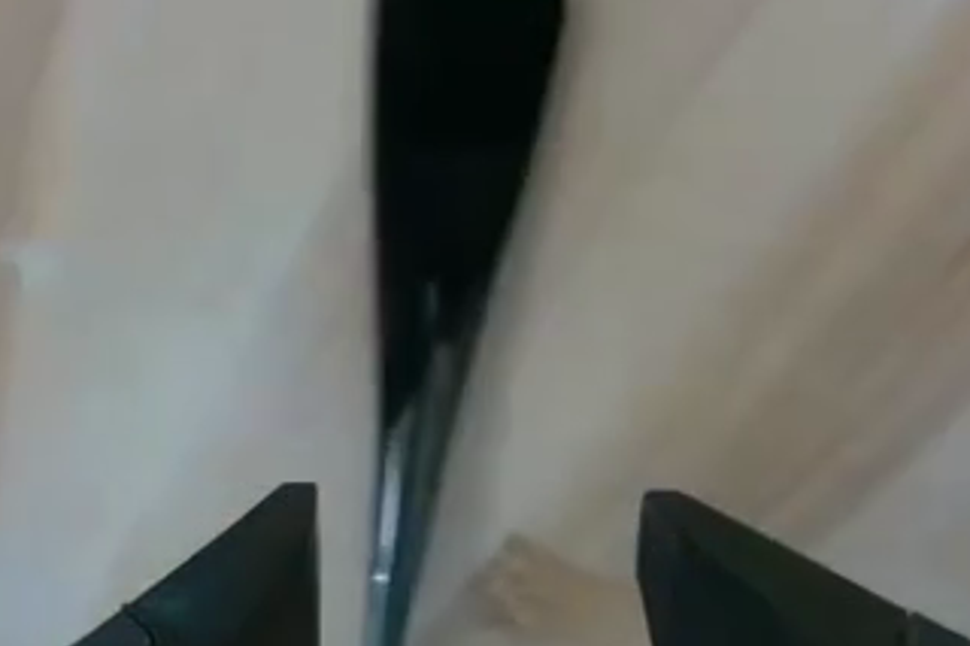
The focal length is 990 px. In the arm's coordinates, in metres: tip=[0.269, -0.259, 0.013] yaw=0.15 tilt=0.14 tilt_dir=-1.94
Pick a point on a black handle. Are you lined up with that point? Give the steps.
Black handle: at (441, 259)
Where the gripper would land: (482, 440)
Offset right in the image ≈ -0.005 m
Offset up in the image ≈ 0.024 m
Image right, in the arm's axes = (cos(yaw), sin(yaw)) = (cos(0.15), sin(0.15)) = (0.989, 0.149)
Image up, in the arm's axes = (-sin(yaw), cos(yaw)) = (-0.149, 0.989)
Move = offset right × image right + offset up × image up = -0.005 × (0.989, 0.149) + 0.024 × (-0.149, 0.989) = (-0.009, 0.023) m
Target = tip + move = (0.269, -0.259) + (-0.009, 0.023) = (0.260, -0.236) m
Length of the move = √((-0.009)² + 0.023²) = 0.025 m
Lined up (within 0.02 m)? 0.025 ≥ 0.02, so no
